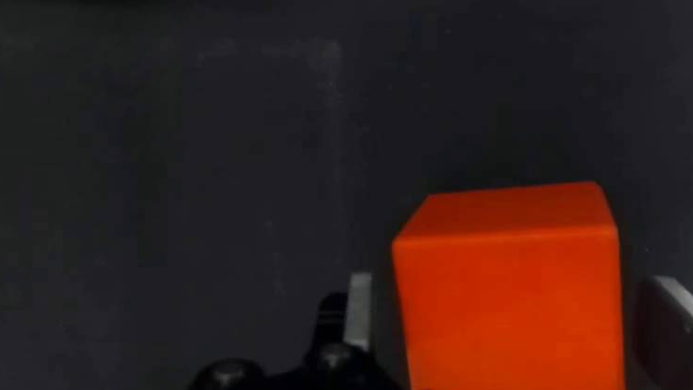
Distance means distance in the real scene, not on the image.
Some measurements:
**Question:** Report the point-to-point distance between the spot at (636, 216) and the spot at (503, 11).
**Answer:** 71 millimetres

**Question:** Which one is closer to the lens, the spot at (450, 374) or the spot at (591, 169), in this image?
**Answer:** the spot at (450, 374)

**Question:** I want to know how far the spot at (636, 216) is from the camera.
**Answer:** 196 millimetres

**Question:** So which is further, the spot at (382, 131) or the spot at (105, 254)?
**Answer:** the spot at (105, 254)

**Question:** Tell me the distance from the viewpoint to the spot at (503, 11).
**Answer:** 193 millimetres

**Question:** Depth reading at the spot at (468, 142)?
**Answer:** 204 millimetres

